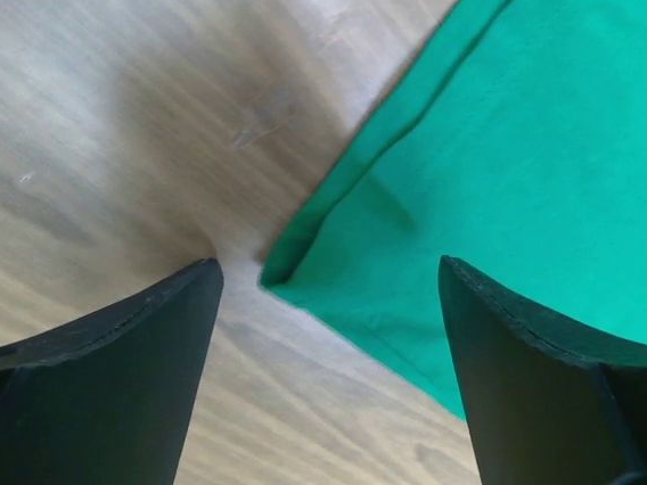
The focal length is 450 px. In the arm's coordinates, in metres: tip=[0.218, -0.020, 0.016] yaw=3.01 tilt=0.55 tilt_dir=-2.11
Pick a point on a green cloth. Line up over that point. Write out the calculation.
Green cloth: pixel (537, 149)
Spot straight below the gripper: (323, 256)
Gap right in the image ≈ 0.078 m
Gap up in the image ≈ 0.034 m
Image right, in the arm's axes = (cos(yaw), sin(yaw)) = (cos(3.01), sin(3.01)) = (-0.991, 0.131)
Image up, in the arm's axes = (-sin(yaw), cos(yaw)) = (-0.131, -0.991)
Move = gap right · image right + gap up · image up = 0.078 · (-0.991, 0.131) + 0.034 · (-0.131, -0.991) = (-0.082, -0.023) m
Target = tip + move = (0.218, -0.020) + (-0.082, -0.023) = (0.136, -0.043) m
Distance to move = √((-0.082)² + (-0.023)²) = 0.085 m
Lined up to begin with (within 0.02 m)? 0.085 ≥ 0.02, so no
